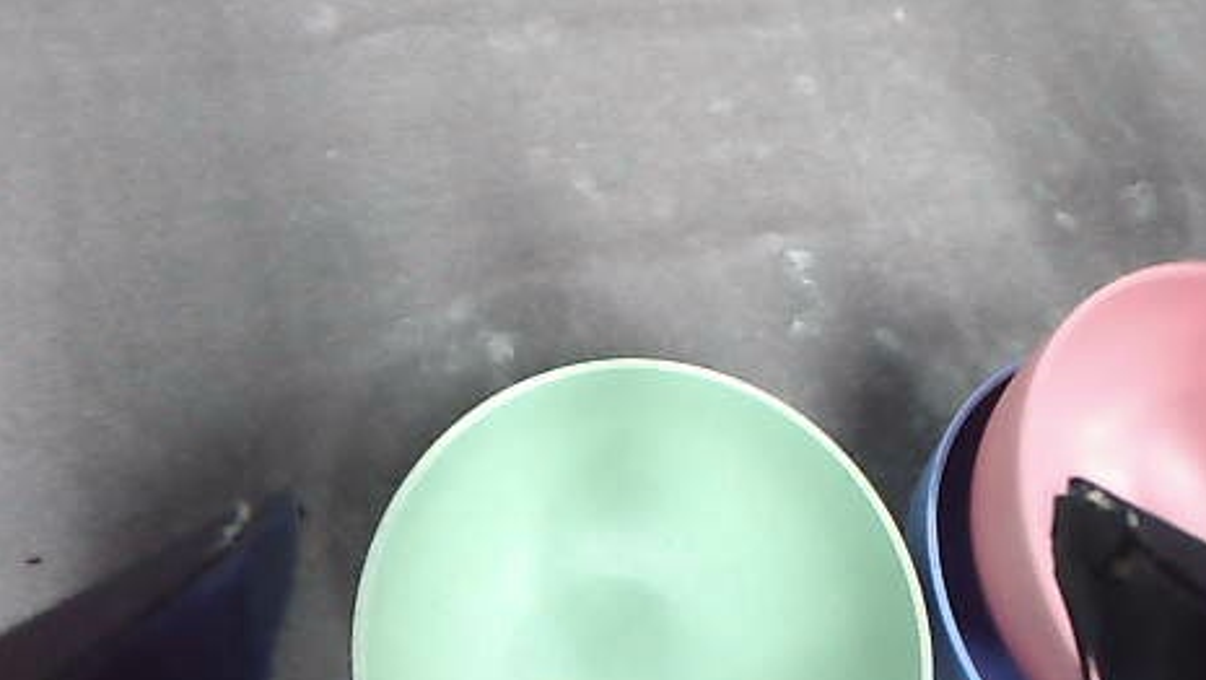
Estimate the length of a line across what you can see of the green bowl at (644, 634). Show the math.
True size ≈ 14.8 cm
Edge pixels: (354, 633), (927, 633)
Size in the image = 927 − 354 = 573 px
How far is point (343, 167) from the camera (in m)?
0.434
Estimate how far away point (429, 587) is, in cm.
32.4
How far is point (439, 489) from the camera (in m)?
0.316
